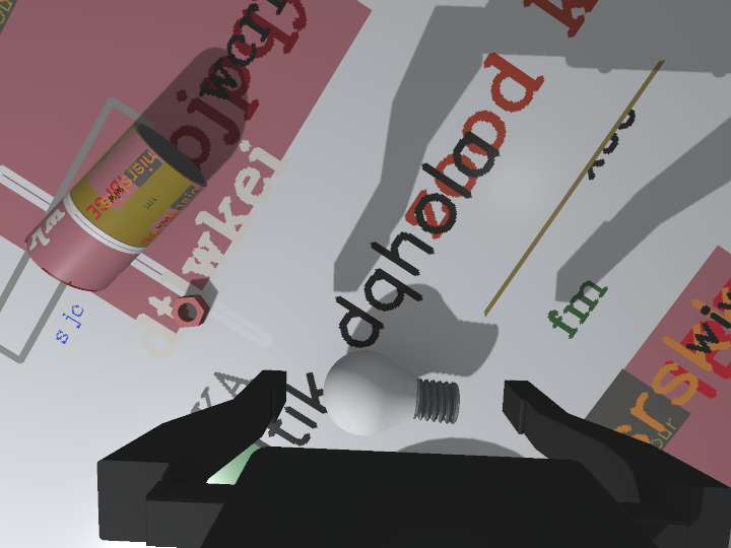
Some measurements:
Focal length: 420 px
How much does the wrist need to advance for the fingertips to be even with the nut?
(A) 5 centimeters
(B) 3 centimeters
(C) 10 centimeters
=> B
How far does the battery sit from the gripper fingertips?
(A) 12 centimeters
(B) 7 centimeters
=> A
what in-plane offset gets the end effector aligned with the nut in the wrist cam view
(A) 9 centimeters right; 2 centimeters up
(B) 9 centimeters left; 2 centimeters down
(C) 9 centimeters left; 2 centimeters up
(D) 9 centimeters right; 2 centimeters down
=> C
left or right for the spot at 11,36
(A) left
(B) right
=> A
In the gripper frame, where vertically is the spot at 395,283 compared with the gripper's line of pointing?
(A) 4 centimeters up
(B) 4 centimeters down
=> A
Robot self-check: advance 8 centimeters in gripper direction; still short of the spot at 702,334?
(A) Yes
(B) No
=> B
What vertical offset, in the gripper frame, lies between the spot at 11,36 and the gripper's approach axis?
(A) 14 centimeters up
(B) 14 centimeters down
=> A
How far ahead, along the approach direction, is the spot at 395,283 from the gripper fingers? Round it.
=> 3 centimeters
